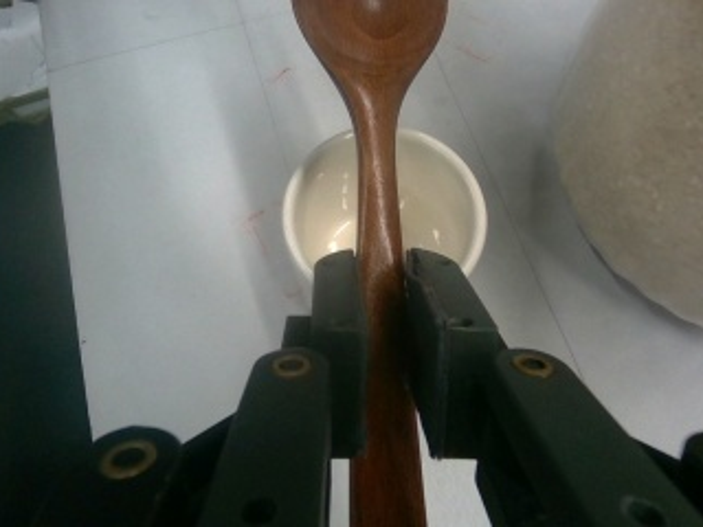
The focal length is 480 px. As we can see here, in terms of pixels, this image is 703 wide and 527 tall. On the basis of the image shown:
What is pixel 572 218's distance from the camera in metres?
0.223

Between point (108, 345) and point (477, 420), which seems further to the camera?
point (108, 345)

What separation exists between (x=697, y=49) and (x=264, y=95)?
0.597 feet

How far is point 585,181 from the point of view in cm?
18.5

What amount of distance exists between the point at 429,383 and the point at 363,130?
5.6cm

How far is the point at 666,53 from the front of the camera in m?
0.131

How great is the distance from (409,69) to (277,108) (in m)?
0.148

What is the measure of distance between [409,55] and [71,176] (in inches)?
7.53

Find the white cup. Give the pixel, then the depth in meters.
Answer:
(442, 214), 0.164 meters

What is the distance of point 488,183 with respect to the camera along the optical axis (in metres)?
0.229

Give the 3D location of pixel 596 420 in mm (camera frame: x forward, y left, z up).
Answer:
(58, -30, -19)

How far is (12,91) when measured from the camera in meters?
0.741

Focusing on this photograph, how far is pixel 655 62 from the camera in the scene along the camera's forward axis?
0.136 m

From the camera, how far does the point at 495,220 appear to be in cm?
22.3

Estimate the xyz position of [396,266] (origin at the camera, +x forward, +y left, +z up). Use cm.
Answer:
(9.7, -0.9, -0.1)

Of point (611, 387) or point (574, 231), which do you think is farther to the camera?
point (574, 231)

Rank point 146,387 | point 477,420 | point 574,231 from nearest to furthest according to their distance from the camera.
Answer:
1. point 477,420
2. point 146,387
3. point 574,231

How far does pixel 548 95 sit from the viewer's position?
245 mm
